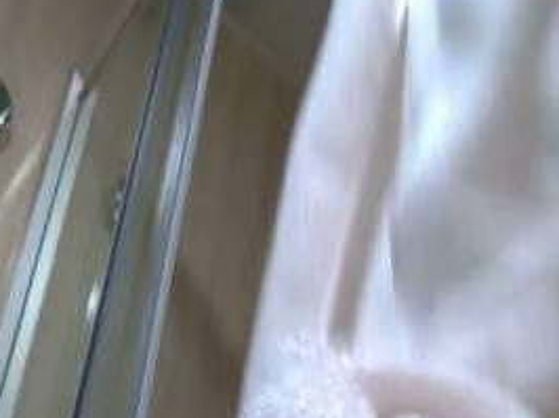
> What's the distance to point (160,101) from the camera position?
Depth: 0.809 m.
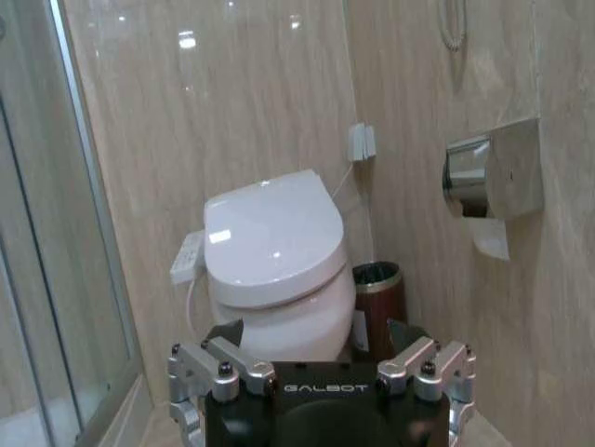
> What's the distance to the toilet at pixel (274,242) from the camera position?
Depth: 0.708 m.
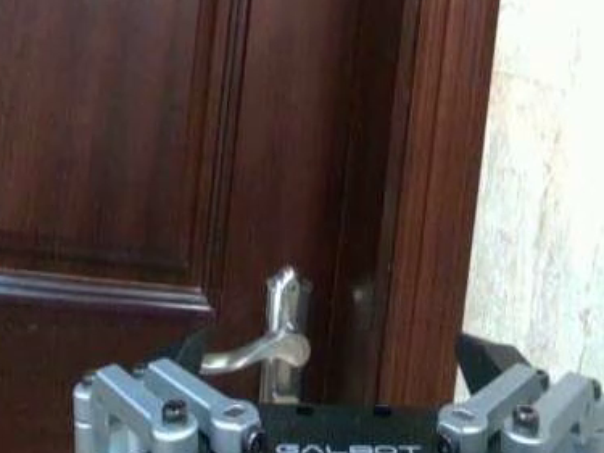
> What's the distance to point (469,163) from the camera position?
Depth: 0.427 m.
